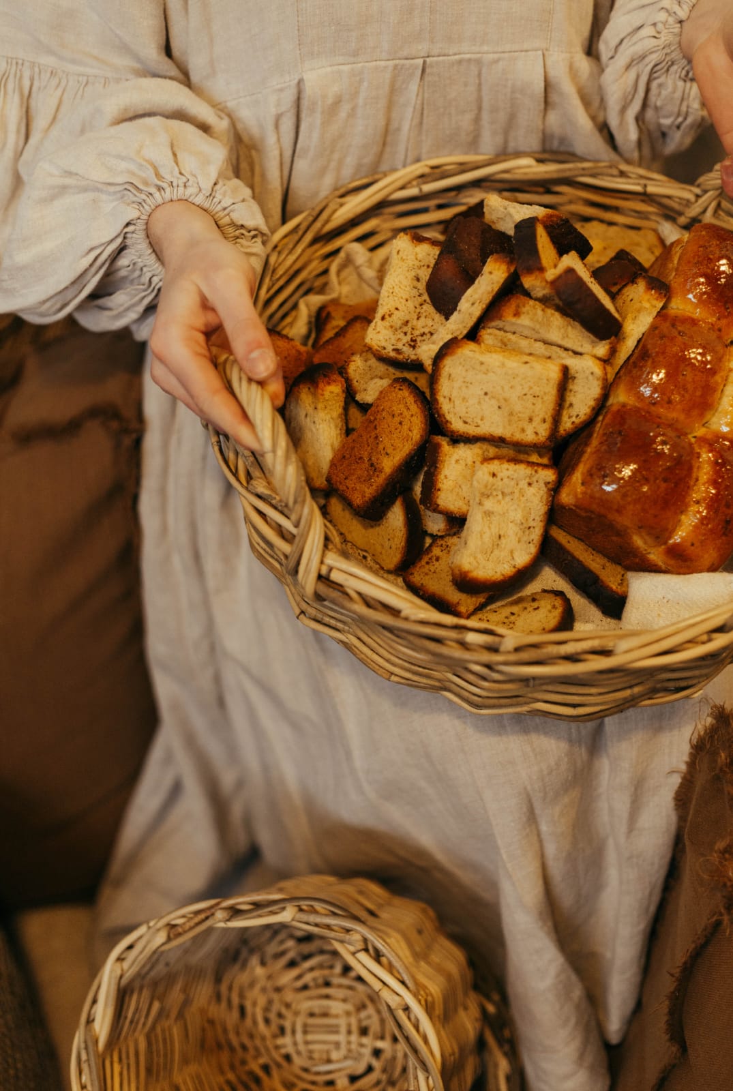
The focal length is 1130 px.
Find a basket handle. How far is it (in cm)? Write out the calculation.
Position in the image: (277, 470)
Opposite edges: (223, 350), (314, 592)
Apparent span = sqrt((314 - 223)**2 + (592 - 350)**2) = 259 px
Actual span ~ 15.1 cm
Distance = focal length * actual span / apparent span = 1130 * 15.1 / 259 = 65.9 cm
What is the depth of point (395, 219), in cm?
92.1
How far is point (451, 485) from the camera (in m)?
0.784
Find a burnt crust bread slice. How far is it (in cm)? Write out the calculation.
Position in the image: (382, 451)
Opposite edges: (354, 510), (416, 386)
Apparent span = sqrt((416 - 354)**2 + (510 - 386)**2) = 139 px
Actual span ~ 9.6 cm
Distance = focal length * actual span / apparent span = 1130 * 9.6 / 139 = 78.0 cm
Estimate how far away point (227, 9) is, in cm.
81.1
